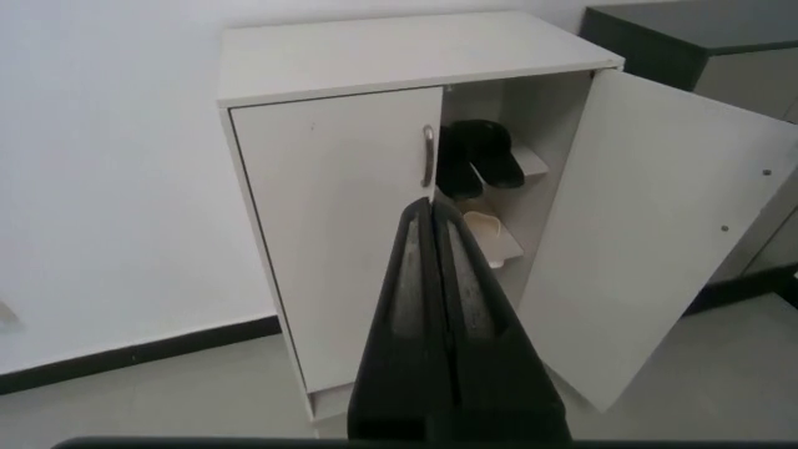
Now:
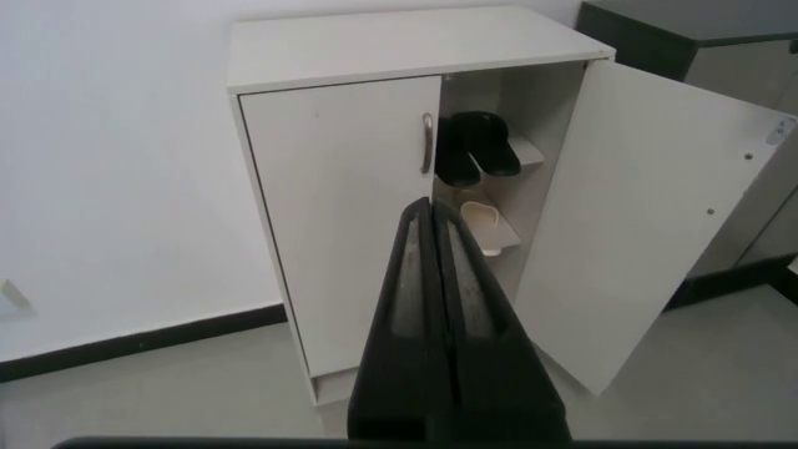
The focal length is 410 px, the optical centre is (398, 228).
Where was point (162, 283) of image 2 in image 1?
[156, 295]
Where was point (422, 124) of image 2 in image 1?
[422, 136]
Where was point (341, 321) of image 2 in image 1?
[338, 336]
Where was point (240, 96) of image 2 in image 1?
[230, 109]
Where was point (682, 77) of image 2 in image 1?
[692, 87]
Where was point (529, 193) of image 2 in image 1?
[532, 204]
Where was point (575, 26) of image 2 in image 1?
[579, 32]
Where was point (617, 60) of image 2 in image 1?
[626, 69]
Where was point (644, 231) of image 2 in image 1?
[653, 246]
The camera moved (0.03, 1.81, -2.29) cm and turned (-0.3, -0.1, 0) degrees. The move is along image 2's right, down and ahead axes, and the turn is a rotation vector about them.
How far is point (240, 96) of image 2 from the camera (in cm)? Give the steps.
Same point in image 1: (230, 109)
Lens distortion: small
Corrected for the turn = (230, 109) rotated by (0.3, 0.1, 0) degrees = (231, 107)
Parallax in y = 107 − 96 = 11 px
Pixels from centre = 107 − 228 = -121 px
Depth = (focal length × move down − pixels from centre × move ahead) / parallax = (410 × 1.81 − (-121) × (-2.29)) / 11 = (742.1 − 277.09) / 11 = 465.01 / 11 = 42.3 cm
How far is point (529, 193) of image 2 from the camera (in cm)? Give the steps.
Same point in image 1: (532, 204)
Lens distortion: small
Corrected for the turn = (532, 204) rotated by (0.3, 0.1, 0) degrees = (533, 202)
Parallax in y = 202 − 193 = 9 px, too small to triangulate
Depth by eye ≈ 79.7 cm
